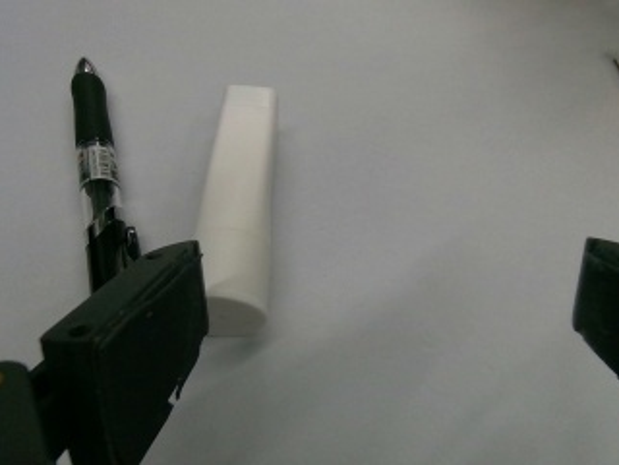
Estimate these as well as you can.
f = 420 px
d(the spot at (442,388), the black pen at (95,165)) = 131 mm
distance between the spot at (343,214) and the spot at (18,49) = 164 mm
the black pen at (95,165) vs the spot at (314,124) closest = the black pen at (95,165)
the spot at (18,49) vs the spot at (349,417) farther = the spot at (18,49)
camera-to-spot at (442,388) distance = 119 mm
